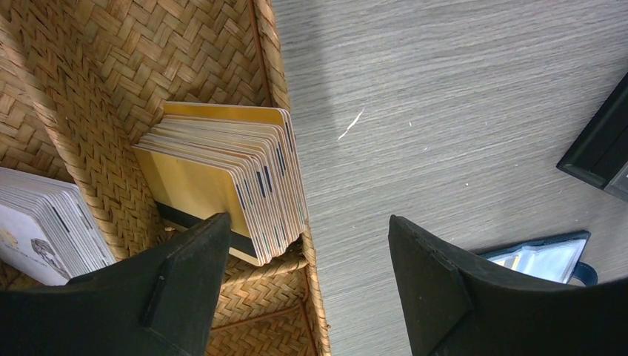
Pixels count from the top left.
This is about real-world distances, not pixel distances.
Q1. Determine the distance from the point at <171, 121> to the point at <203, 229>.
A1. 8.0 centimeters

Q2. How far is the point at <526, 212> away from the point at <259, 211>?
A2. 25.9 centimeters

Q3. How distant is the point at <238, 201> from the point at <24, 79>?
A3. 8.0 centimeters

Q4. Need depth of the point at <84, 58> from the camera.
A4. 14.3 centimeters

Q5. How far does the camera sit from the point at <203, 229>?
A5. 11.8 centimeters

Q6. For this image, is the point at <24, 79> less than 5 centimeters away from the camera?
A6. No

